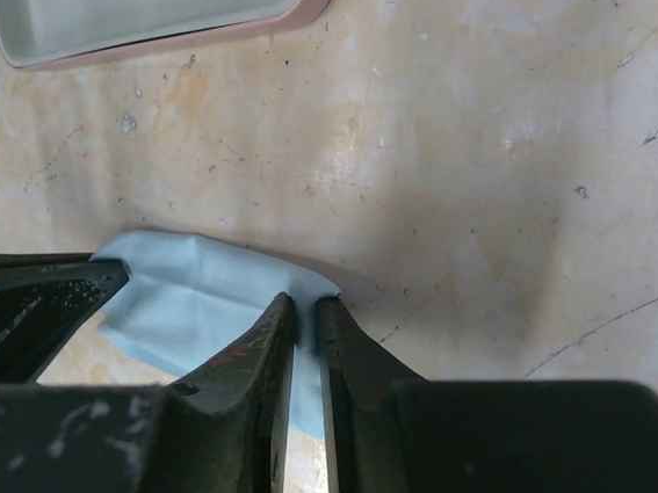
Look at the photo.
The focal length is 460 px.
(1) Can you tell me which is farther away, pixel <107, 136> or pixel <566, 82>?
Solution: pixel <107, 136>
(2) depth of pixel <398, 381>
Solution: 7.9 cm
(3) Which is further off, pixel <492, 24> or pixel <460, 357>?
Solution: pixel <460, 357>
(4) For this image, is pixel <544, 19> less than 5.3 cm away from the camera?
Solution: no
